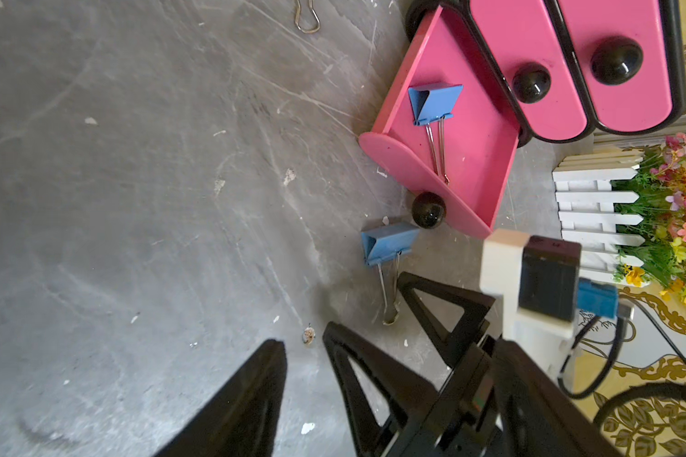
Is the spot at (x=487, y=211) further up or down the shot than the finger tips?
The spot at (x=487, y=211) is further up in the shot.
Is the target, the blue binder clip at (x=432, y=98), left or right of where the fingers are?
Right for the blue binder clip at (x=432, y=98).
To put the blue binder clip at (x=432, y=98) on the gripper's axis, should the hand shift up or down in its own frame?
The gripper should go up.
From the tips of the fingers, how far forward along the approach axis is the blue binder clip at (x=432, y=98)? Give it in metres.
0.207 metres forward.
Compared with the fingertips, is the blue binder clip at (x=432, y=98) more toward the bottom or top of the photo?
The blue binder clip at (x=432, y=98) is closer to the top edge than the fingertips.
